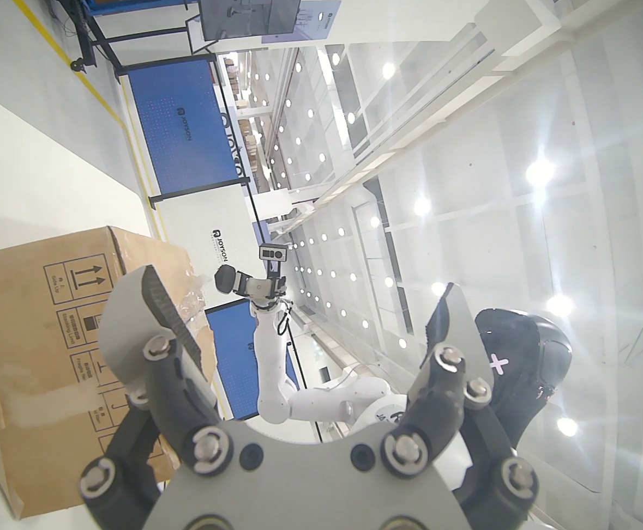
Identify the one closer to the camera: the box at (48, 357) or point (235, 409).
The box at (48, 357), by the look of it.
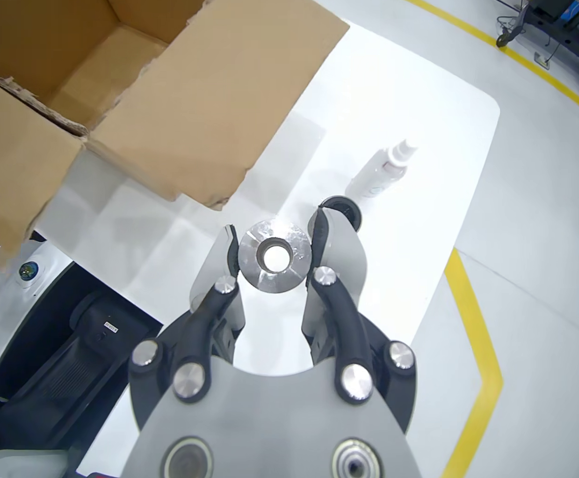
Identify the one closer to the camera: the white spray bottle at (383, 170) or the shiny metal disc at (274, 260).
The shiny metal disc, by the look of it.
